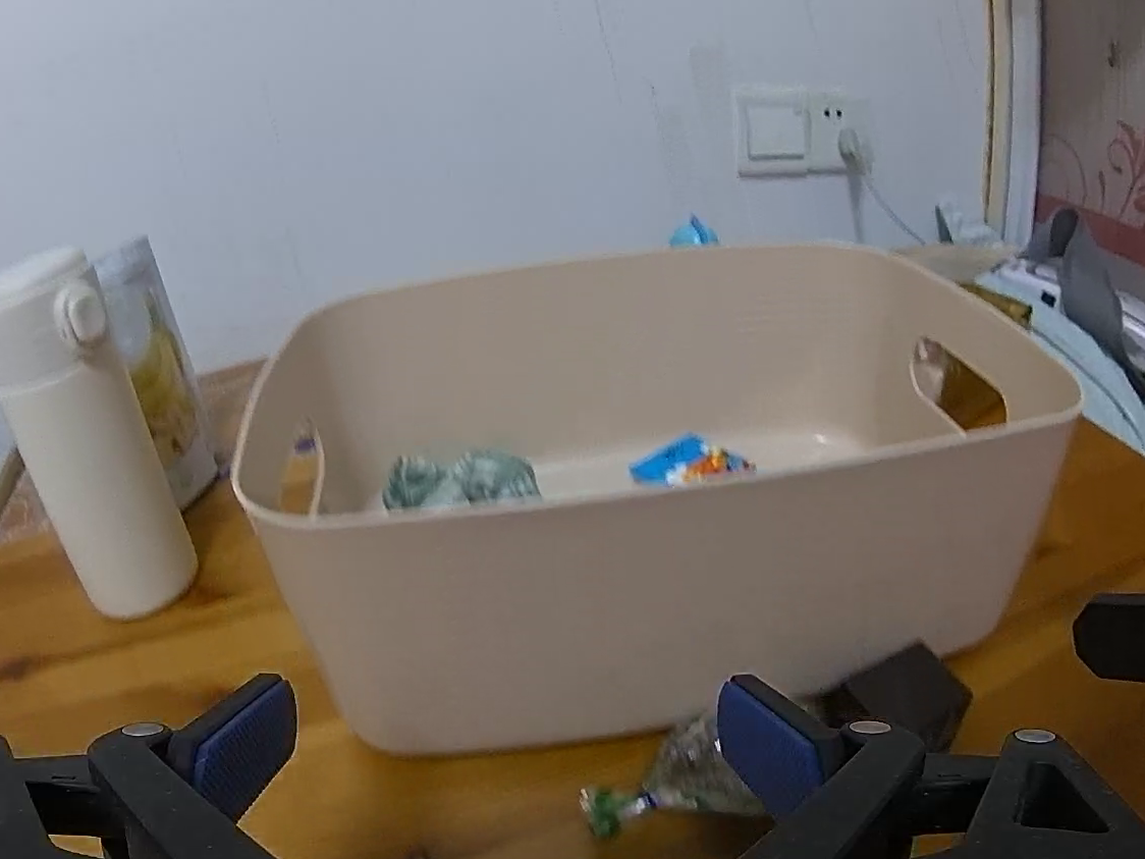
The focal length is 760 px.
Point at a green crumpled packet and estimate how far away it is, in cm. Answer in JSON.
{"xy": [461, 479], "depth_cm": 36.0}
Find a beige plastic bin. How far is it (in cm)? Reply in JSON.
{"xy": [614, 611], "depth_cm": 21.0}
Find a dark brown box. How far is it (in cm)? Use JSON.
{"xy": [910, 688], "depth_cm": 22.4}
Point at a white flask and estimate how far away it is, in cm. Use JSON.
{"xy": [79, 438], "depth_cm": 29.2}
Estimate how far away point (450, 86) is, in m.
0.55
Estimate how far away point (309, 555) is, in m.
0.20
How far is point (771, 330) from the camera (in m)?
0.37
